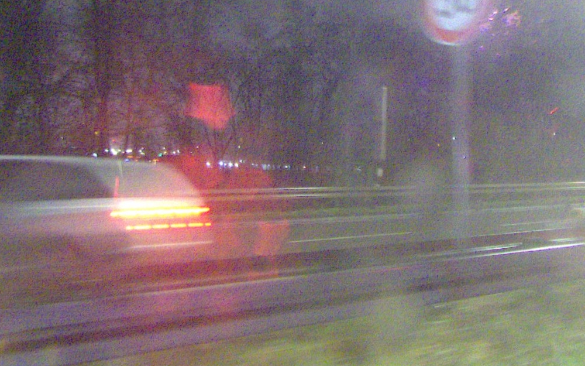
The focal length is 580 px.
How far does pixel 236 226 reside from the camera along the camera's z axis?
6.59 m

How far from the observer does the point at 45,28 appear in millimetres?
25559

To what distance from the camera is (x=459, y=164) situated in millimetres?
27164

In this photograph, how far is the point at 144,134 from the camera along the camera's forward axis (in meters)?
20.1

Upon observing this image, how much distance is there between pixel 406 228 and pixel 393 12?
7819 mm

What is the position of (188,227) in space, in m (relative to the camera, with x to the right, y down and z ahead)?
(-1.12, 0.45, 6.24)

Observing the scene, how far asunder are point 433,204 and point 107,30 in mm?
14446

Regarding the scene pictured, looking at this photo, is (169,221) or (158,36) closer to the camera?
(169,221)

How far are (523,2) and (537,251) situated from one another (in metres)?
1.88

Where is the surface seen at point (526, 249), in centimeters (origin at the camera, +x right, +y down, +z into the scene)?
(183, 50, 449)

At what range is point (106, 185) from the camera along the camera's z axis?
5839 mm

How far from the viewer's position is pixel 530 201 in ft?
67.5

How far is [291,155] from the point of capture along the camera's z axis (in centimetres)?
1802

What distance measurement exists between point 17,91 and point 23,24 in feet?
10.8

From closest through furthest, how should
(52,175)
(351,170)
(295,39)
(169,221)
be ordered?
(52,175) → (169,221) → (351,170) → (295,39)

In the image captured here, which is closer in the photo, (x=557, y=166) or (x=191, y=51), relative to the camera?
(x=191, y=51)

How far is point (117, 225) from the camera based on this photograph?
591cm

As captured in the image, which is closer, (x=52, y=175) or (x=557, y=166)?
(x=52, y=175)

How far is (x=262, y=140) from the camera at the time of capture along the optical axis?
764 inches

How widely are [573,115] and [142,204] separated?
28890 mm

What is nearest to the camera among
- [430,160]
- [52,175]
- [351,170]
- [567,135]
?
[52,175]

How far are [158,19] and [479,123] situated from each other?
1590 centimetres

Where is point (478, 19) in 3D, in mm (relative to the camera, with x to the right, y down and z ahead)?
(1403, -1181, 4245)
